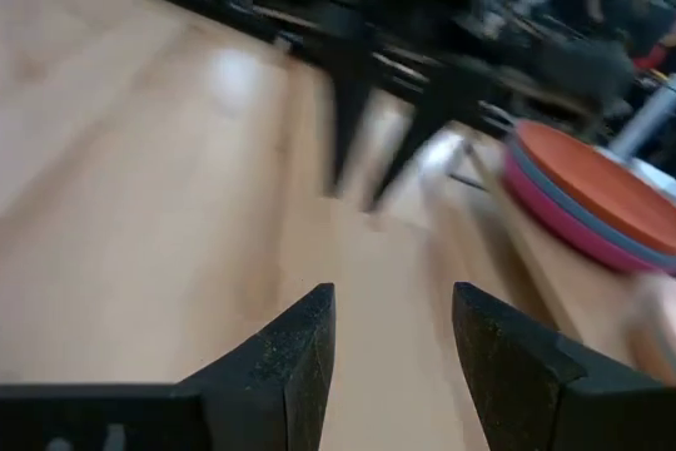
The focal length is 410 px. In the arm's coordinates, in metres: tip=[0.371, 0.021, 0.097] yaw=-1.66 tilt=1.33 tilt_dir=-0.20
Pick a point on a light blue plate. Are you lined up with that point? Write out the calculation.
Light blue plate: at (667, 262)
Going straight down, the gripper lands: below the picture
Error right in the picture ≈ 0.265 m
Error up in the picture ≈ 0.167 m
Picture right, in the arm's axes = (cos(yaw), sin(yaw)) = (cos(-1.66), sin(-1.66)) = (-0.089, -0.996)
Picture up, in the arm's axes = (-sin(yaw), cos(yaw)) = (0.996, -0.089)
Move = error right × picture right + error up × picture up = 0.265 × (-0.089, -0.996) + 0.167 × (0.996, -0.089) = (0.143, -0.279) m
New position = tip + move = (0.371, 0.021) + (0.143, -0.279) = (0.514, -0.258) m
Distance to move = √(0.143² + (-0.279)²) = 0.314 m
Lined up (within 0.02 m)? 0.314 ≥ 0.02, so no
